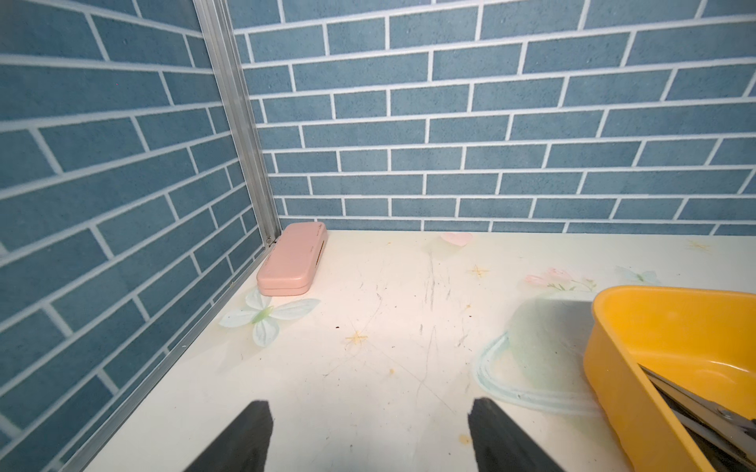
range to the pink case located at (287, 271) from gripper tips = 277 millimeters.
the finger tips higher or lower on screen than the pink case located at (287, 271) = Lower.
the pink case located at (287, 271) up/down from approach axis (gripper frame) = Down: 95 millimeters.
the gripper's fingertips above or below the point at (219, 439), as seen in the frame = Above.
